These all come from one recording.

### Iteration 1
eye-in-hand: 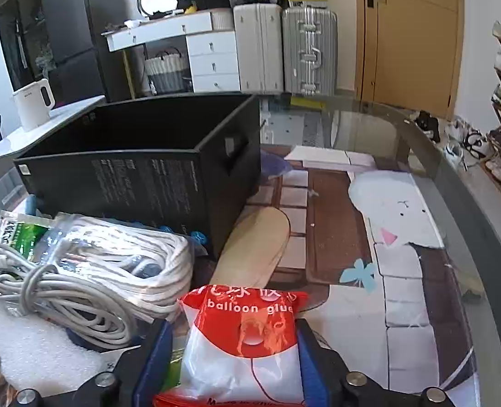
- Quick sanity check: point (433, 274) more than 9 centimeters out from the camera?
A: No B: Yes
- B
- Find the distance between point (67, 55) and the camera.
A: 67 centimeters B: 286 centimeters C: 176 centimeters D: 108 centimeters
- C
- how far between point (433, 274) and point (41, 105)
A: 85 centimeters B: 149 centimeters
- B

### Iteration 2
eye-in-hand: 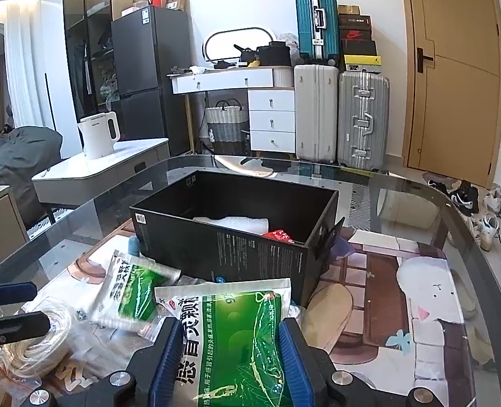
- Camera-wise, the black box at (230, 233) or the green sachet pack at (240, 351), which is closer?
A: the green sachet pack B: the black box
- A
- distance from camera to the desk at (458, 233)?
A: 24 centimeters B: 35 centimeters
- B
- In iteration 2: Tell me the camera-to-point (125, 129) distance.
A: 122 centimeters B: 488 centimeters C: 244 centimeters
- C
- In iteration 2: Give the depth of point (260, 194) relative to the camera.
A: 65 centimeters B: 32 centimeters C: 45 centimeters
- B
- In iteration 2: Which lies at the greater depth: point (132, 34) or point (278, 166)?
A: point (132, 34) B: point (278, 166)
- A
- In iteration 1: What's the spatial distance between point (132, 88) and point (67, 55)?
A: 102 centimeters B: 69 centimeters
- B
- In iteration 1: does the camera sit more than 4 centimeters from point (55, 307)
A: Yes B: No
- A
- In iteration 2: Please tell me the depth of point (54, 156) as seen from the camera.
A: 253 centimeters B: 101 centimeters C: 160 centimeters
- C
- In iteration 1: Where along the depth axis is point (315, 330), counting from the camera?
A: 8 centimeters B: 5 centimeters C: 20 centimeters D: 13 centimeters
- D
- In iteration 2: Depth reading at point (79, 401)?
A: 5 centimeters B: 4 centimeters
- A
